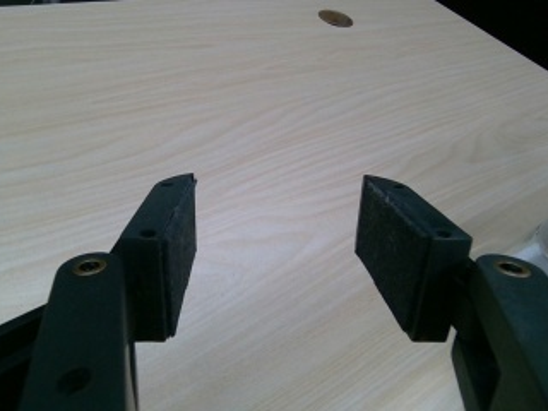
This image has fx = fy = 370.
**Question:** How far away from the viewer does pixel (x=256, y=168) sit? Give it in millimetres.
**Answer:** 294 mm

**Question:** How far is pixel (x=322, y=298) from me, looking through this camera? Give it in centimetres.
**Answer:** 23.5 cm

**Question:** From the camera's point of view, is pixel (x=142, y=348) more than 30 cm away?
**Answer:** no

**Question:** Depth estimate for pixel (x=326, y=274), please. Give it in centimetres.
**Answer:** 24.7 cm

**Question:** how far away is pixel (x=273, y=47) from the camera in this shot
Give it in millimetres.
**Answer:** 422 mm

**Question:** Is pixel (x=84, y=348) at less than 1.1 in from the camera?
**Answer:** no

